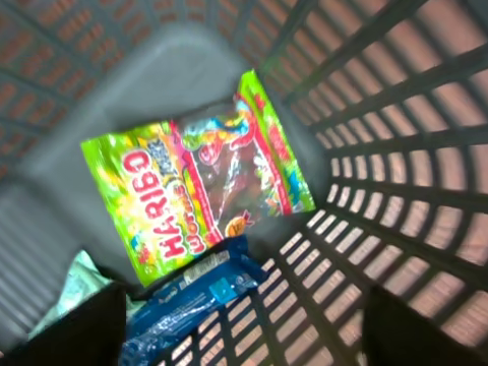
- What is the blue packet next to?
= The blue packet is next to the Haribo bag.
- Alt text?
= Brightly coloured snack packets lie at the bottom of a dark plastic basket with slotted sides.
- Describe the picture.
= A close-up view into a dark slotted basket shows a green Haribo bag, a dark blue packet and a pale green wrapper, with blurry dark shapes at the bottom edge.
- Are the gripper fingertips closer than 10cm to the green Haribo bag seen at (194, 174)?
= No.
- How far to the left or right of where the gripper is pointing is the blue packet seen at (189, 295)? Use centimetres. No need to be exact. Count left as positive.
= 5
